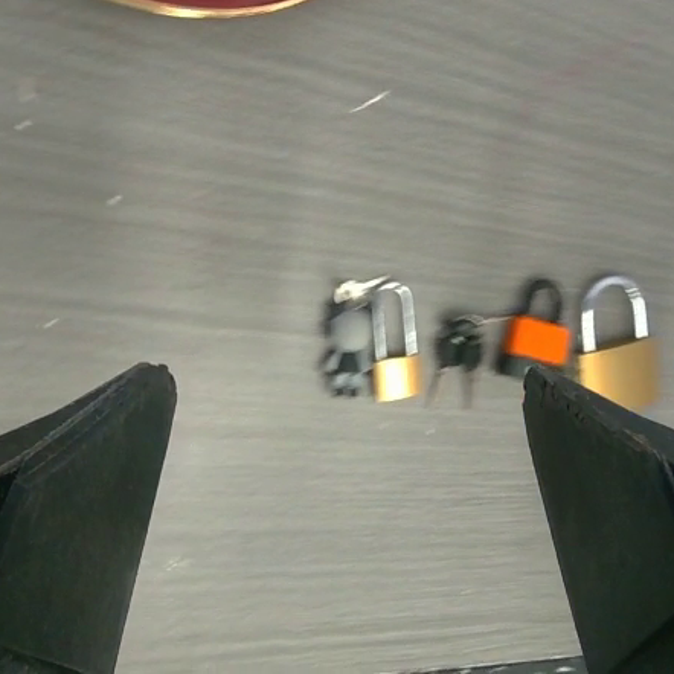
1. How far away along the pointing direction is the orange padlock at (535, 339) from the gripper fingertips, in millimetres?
160 mm
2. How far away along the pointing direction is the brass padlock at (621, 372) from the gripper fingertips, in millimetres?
167 mm
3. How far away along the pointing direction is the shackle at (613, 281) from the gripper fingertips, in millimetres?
217 mm
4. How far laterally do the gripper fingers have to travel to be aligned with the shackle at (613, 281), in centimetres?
right: 19.1 cm
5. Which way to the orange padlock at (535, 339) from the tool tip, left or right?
right
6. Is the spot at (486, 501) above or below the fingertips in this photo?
below
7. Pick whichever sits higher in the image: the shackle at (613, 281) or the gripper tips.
the shackle at (613, 281)
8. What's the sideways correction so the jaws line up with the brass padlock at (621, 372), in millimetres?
right: 198 mm
